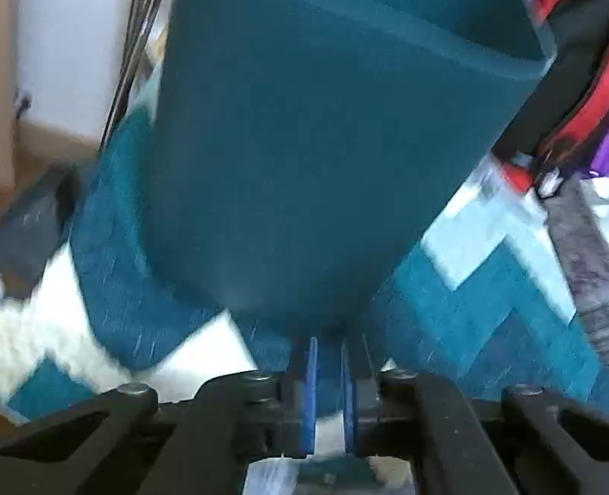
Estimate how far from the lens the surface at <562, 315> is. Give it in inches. I'd estimate 23.1 inches.
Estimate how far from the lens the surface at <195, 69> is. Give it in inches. I'd estimate 11.6 inches.
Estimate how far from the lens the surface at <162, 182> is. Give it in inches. I'd estimate 15.0 inches.
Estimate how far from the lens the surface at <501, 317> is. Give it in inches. I'd estimate 22.0 inches.
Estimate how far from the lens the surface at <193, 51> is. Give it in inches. I'd estimate 11.3 inches.
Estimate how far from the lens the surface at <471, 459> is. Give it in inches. I'd estimate 2.8 inches.
